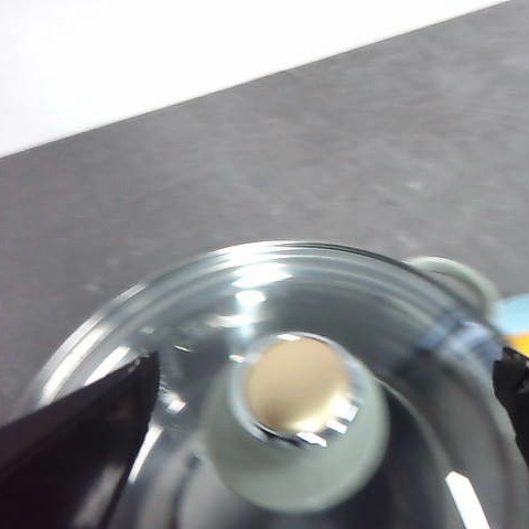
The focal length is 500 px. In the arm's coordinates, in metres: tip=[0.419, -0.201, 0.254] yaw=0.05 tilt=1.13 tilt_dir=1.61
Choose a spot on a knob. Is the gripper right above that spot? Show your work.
Knob: pixel (298, 385)
Spot straight below the gripper: (325, 462)
Gap right in the picture ≈ -0.011 m
Gap up in the picture ≈ 0.021 m
Picture right, in the arm's axes = (cos(yaw), sin(yaw)) = (cos(0.05), sin(0.05)) = (0.999, 0.050)
Picture up, in the arm's axes = (-sin(yaw), cos(yaw)) = (-0.050, 0.999)
Move = gap right · picture right + gap up · picture up = -0.011 · (0.999, 0.050) + 0.021 · (-0.050, 0.999) = (-0.012, 0.020) m
Goal = tip + move = (0.419, -0.201) + (-0.012, 0.020) = (0.407, -0.181) m
Distance to move = √((-0.012)² + 0.020²) = 0.023 m
Lined up (within 0.02 m)? 0.023 ≥ 0.02, so no
